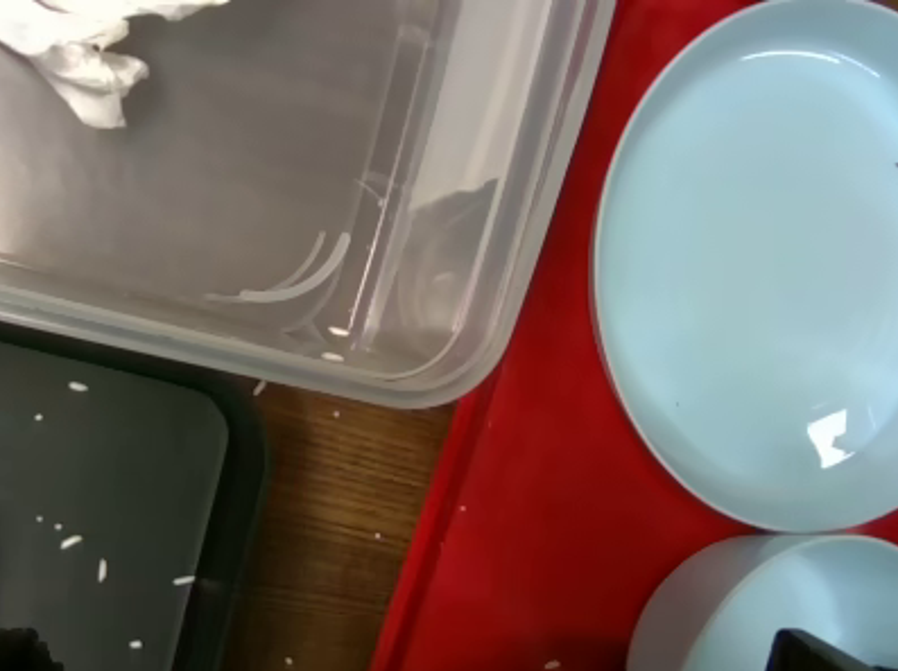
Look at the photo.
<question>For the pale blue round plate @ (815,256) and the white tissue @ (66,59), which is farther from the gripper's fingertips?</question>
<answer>the pale blue round plate</answer>
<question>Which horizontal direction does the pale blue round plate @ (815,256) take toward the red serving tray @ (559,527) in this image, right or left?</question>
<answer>left</answer>
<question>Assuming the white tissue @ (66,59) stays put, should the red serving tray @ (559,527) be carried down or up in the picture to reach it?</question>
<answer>up</answer>
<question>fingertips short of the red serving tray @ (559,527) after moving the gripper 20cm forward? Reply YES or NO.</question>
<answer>NO</answer>
